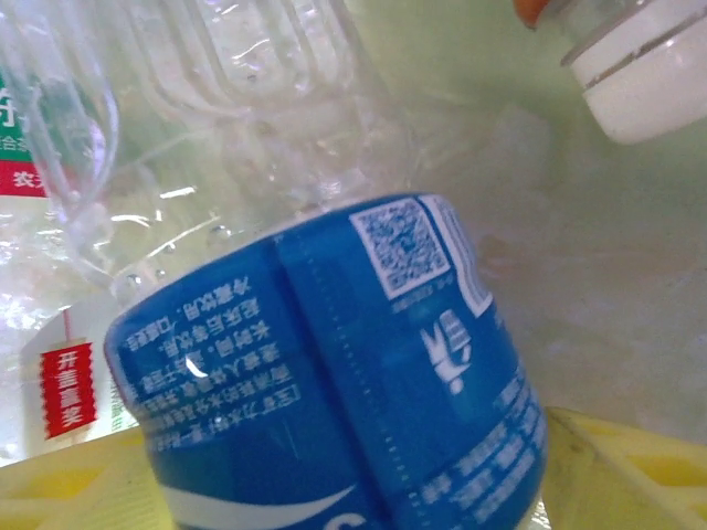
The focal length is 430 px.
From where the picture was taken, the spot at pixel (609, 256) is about 3.6 inches away.
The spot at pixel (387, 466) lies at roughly 2.1 inches from the camera.
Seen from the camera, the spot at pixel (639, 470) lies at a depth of 2.5 inches.
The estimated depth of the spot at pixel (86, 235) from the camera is 5.0 inches.
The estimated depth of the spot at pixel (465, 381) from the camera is 2.4 inches.
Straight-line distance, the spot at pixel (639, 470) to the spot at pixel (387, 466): 1.6 inches.
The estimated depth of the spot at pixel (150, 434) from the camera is 2.4 inches.
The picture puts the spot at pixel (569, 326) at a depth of 3.8 inches.
